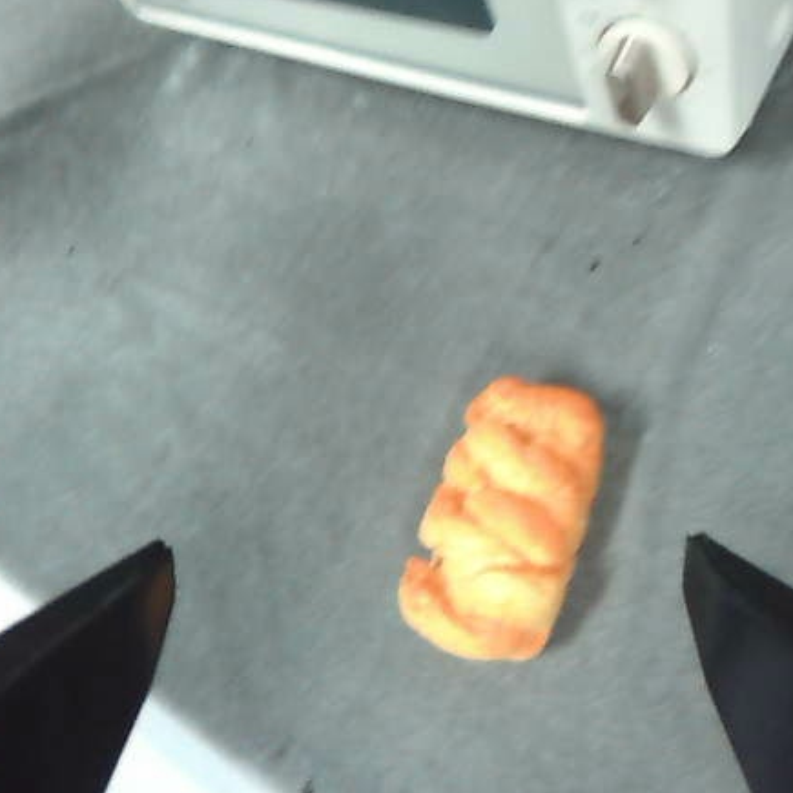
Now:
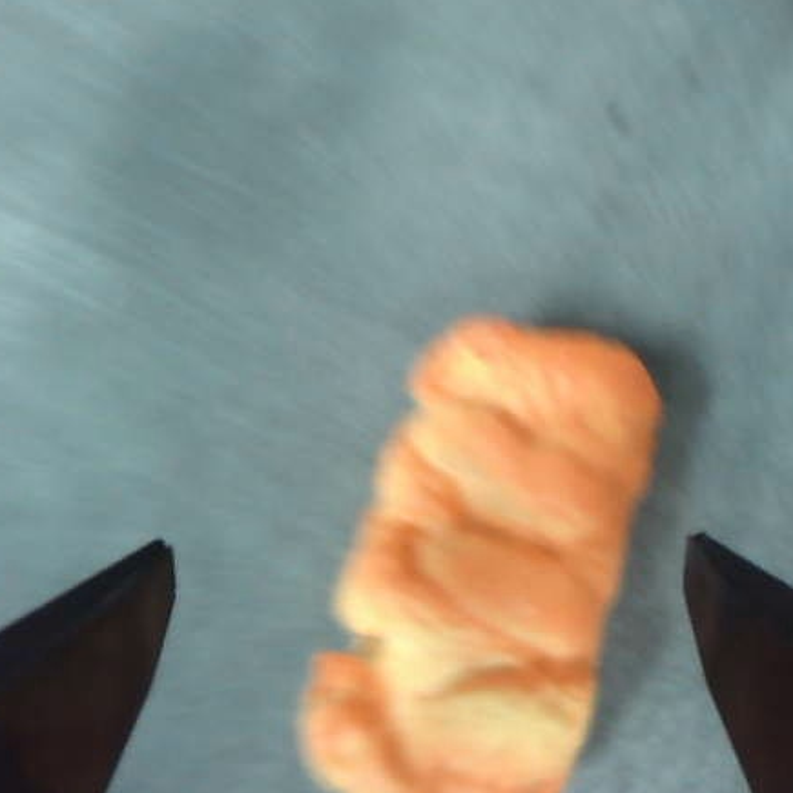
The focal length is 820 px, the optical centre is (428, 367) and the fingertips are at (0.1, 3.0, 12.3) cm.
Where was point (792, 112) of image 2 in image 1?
[696, 263]
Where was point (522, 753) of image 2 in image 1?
[516, 606]
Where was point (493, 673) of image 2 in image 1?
[502, 566]
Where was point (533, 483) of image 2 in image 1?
[528, 465]
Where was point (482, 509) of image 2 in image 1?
[499, 479]
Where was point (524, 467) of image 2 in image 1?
[523, 456]
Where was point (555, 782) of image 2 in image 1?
[539, 634]
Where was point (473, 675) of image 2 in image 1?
[491, 566]
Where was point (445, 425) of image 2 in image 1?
[480, 435]
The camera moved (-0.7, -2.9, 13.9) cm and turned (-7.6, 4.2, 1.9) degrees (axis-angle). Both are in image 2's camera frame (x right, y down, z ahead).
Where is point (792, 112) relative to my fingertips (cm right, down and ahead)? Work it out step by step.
Same point in image 1: (696, 263)
Lens distortion: small
Without the rotation = (696, 263) rotated by (7.6, -4.2, -1.9) degrees = (632, 145)
Shift in x = 632 − 792 = -160 px
Pixels from centre = 632 − 428 = 204 px
Depth = (focal length × move right − pixels from centre × move ahead) / shift = (820 × (-0.7) − 204 × 13.9) / (-160) = (-574 − 2835.6) / (-160) = -3409.6 / (-160) = 21.3 cm
Right of the camera = (x − centre x) × depth / focal length = (792 − 428) × 21.3 / 820 = 9.5 cm
Down from the camera = (y − centre y) × depth / focal length = (112 − 367) × 21.3 / 820 = -6.6 cm
Offset = (right, down, depth) − fingertips = (9.5, -6.6, 21.3) − (0.1, 3.0, 12.3) = (9.4, -9.6, 9.0) cm
Is that point where the fingertips would close? no
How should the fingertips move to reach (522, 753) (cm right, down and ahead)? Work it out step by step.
Same point in image 1: (516, 606)
Lens distortion: small
Without the rotation = (516, 606) rotated by (7.6, -4.2, -1.9) degrees = (460, 489)
Shift in y = 489 − 753 = -264 px
Pixels from centre = 489 − 367 = 122 px
Depth = (focal length × move down − pixels from centre × move ahead) / shift = (820 × (-2.9) − 122 × 13.9) / (-264) = (-2378 − 1695.8) / (-264) = -4073.8 / (-264) = 15.4 cm
Right of the camera = (x − centre x) × depth / focal length = (522 − 428) × 15.4 / 820 = 1.8 cm
Down from the camera = (y − centre y) × depth / focal length = (753 − 367) × 15.4 / 820 = 7.2 cm
Offset = (right, down, depth) − fingertips = (1.8, 7.2, 15.4) − (0.1, 3.0, 12.3) = (1.7, 4.2, 3.1) cm
Is that point where the fingertips would close? no
